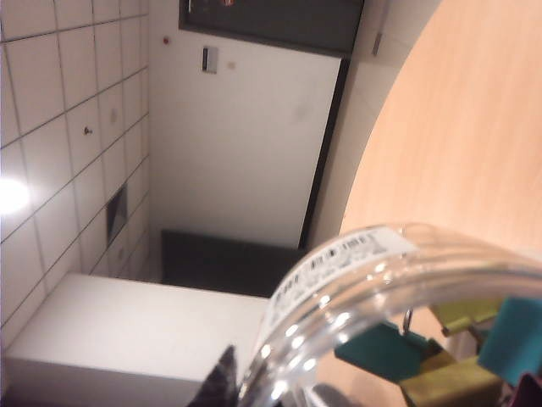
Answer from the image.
camera range to the surface at column 399, row 155: 43.9 cm
distance the surface at column 418, row 106 to the surface at column 413, row 120: 1.6 cm
the surface at column 422, row 114 → the surface at column 253, row 62 length: 280.4 cm
nearer item, the surface at column 422, row 114 vs the surface at column 204, row 184: the surface at column 422, row 114
relative depth the surface at column 253, row 62 wrt the surface at column 413, row 120: 257.2 cm
the surface at column 265, row 81 range from camera: 306.8 cm
measured depth of the surface at column 418, row 106: 40.3 cm
